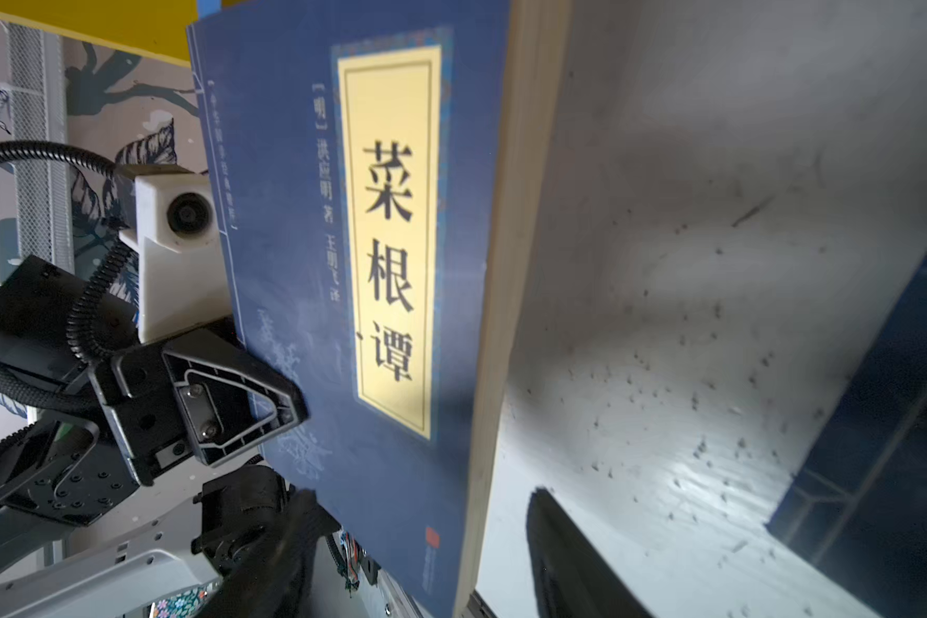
* **left/right shift for the book at (377,108) (cm):** 0.9 left
* **the book at (377,108) forward offset from the gripper tips along the tool axis (cm):** 3.0
